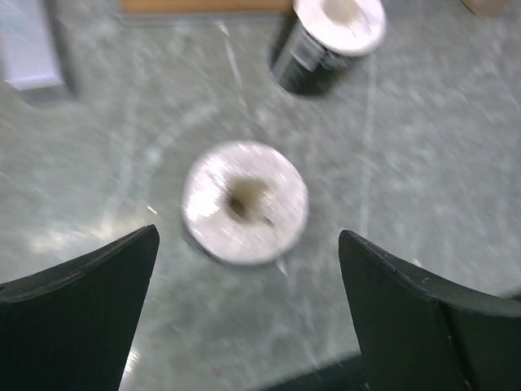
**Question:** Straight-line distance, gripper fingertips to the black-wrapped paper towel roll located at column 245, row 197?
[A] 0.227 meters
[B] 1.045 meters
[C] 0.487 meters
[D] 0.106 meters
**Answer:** D

